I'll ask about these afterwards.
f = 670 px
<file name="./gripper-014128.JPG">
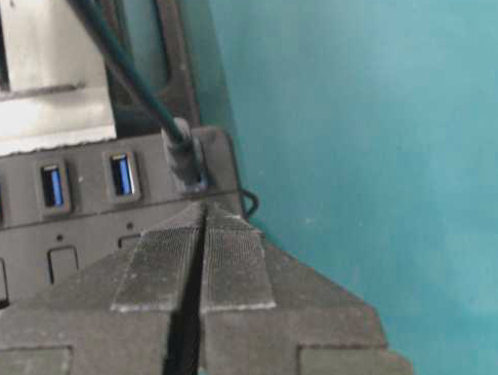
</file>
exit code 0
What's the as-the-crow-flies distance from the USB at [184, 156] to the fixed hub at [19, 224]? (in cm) 6 centimetres
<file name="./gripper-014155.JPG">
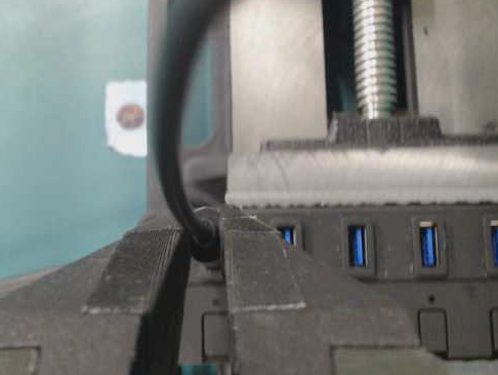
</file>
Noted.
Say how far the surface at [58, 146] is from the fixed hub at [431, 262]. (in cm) 15 centimetres
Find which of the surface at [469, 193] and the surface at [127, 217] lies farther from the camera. the surface at [127, 217]
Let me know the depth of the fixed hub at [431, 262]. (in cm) 19 centimetres
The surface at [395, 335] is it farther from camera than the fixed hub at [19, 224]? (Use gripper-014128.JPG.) yes
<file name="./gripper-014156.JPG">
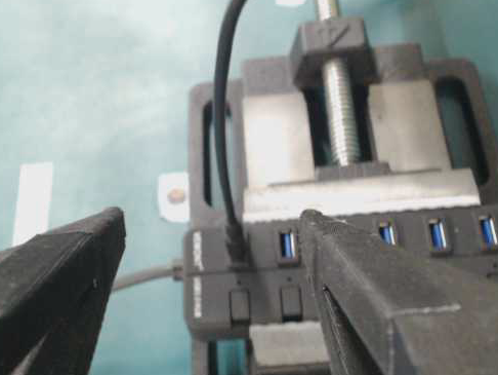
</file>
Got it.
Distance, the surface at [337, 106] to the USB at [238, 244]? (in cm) 10 centimetres
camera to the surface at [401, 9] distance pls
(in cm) 41 centimetres
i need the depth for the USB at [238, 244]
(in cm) 26 centimetres
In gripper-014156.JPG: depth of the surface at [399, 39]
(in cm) 40 centimetres
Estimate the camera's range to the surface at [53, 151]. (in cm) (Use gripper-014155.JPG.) 26 centimetres
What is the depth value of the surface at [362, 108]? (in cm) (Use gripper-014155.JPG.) 22 centimetres
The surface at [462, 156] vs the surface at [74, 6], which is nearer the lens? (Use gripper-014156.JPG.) the surface at [462, 156]
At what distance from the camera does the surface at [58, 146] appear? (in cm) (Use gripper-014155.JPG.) 26 centimetres
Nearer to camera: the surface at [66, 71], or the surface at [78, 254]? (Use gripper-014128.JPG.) the surface at [78, 254]
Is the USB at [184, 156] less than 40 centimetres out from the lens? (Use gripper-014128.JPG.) yes
